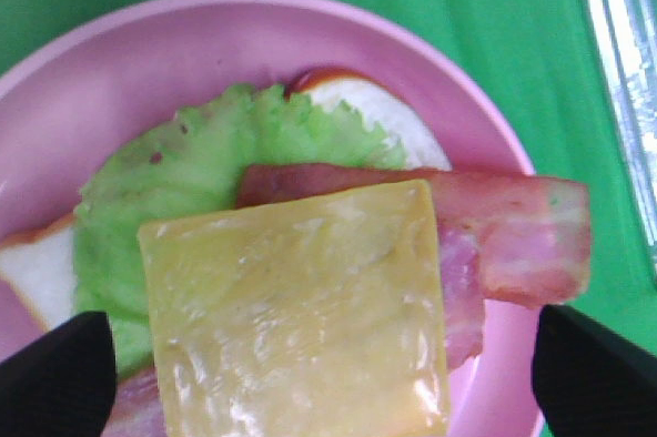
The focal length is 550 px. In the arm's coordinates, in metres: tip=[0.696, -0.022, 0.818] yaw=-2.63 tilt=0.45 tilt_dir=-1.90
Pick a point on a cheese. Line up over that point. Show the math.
Cheese: pixel (295, 311)
Going straight down, the gripper lands at: (271, 300)
Error right in the picture ≈ 0.007 m
Error up in the picture ≈ -0.004 m
Picture right, in the arm's axes = (cos(yaw), sin(yaw)) = (cos(-2.63), sin(-2.63)) = (-0.872, -0.490)
Picture up, in the arm's axes = (-sin(yaw), cos(yaw)) = (0.490, -0.872)
Move = error right · picture right + error up · picture up = 0.007 · (-0.872, -0.490) + (-0.004) · (0.490, -0.872) = (-0.008, 0.000) m
New position = tip + move = (0.696, -0.022) + (-0.008, 0.000) = (0.688, -0.022) m
Length of the move = √((-0.008)² + 0.000²) = 0.008 m
Already lined up (within 0.02 m)? 0.008 < 0.02, so yes
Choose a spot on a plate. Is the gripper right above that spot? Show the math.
Plate: pixel (115, 77)
Going straight down, the gripper lands at: (271, 300)
Error right in the picture ≈ -0.042 m
Error up in the picture ≈ 0.064 m
Picture right, in the arm's axes = (cos(yaw), sin(yaw)) = (cos(-2.63), sin(-2.63)) = (-0.872, -0.490)
Picture up, in the arm's axes = (-sin(yaw), cos(yaw)) = (0.490, -0.872)
Move = error right · picture right + error up · picture up = -0.042 · (-0.872, -0.490) + 0.064 · (0.490, -0.872) = (0.068, -0.035) m
New position = tip + move = (0.696, -0.022) + (0.068, -0.035) = (0.764, -0.057) m
Length of the move = √(0.068² + (-0.035)²) = 0.076 m
Lined up (within 0.02 m)? 0.076 ≥ 0.02, so no
